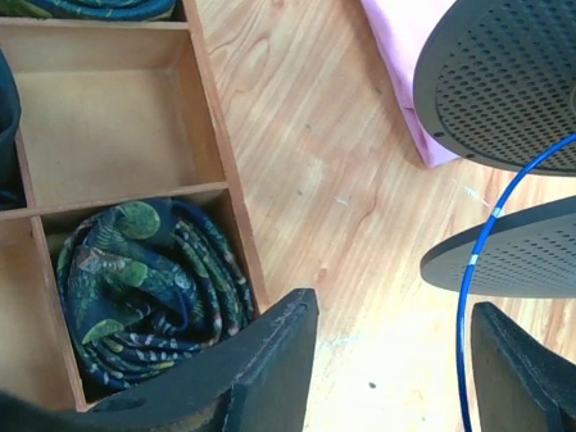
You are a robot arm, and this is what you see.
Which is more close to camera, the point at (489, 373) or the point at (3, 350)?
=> the point at (489, 373)
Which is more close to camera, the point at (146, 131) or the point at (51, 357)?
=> the point at (51, 357)
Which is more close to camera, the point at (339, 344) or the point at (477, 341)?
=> the point at (477, 341)
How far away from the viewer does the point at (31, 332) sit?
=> 28.0 cm
